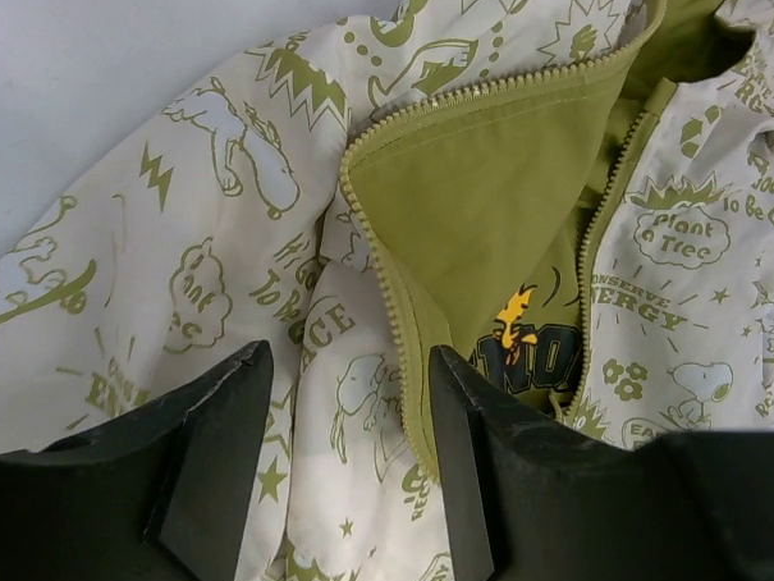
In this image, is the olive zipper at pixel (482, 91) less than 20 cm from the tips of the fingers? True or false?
true
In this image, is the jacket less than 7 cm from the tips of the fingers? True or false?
false
